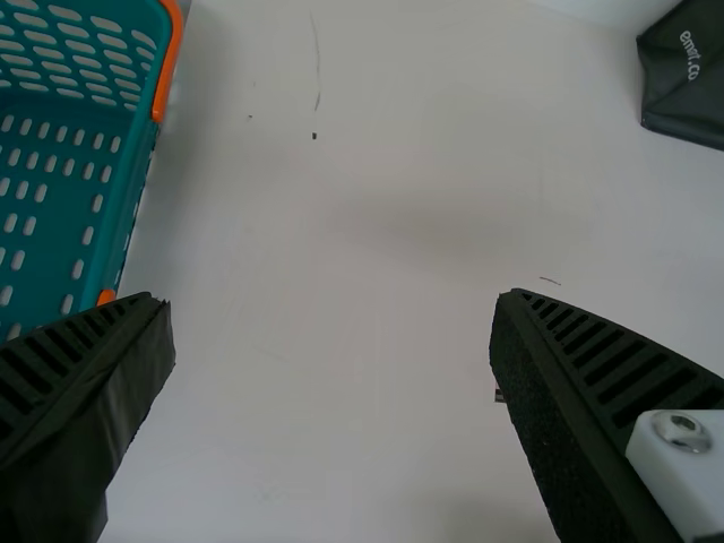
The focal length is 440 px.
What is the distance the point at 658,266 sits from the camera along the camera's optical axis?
445mm

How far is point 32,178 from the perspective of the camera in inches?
15.73

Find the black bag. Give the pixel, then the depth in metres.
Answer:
(690, 85), 0.451 metres

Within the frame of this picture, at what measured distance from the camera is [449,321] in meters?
0.383

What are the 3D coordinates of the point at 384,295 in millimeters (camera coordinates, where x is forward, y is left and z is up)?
(376, -19, -27)

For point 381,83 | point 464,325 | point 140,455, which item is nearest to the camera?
point 140,455

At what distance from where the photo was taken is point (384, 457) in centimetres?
34.5

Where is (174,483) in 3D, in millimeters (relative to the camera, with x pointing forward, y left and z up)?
(311, 133, -156)

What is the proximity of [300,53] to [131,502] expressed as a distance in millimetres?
395

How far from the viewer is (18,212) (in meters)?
0.389

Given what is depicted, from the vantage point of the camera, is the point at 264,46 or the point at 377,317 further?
the point at 264,46

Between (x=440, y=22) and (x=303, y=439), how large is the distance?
0.425m

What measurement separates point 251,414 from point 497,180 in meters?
0.304

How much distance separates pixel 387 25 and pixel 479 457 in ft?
1.361

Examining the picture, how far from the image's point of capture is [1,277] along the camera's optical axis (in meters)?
0.374

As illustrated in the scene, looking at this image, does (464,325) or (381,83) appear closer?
(464,325)

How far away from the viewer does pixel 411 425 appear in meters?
0.355

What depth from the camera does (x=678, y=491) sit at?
0.057 meters
